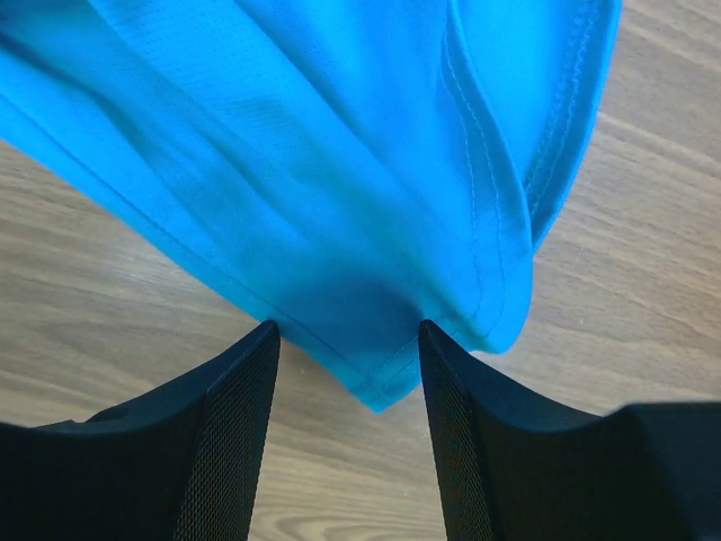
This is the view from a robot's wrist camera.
the cloth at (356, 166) axial distance ahead of gripper	1.1in
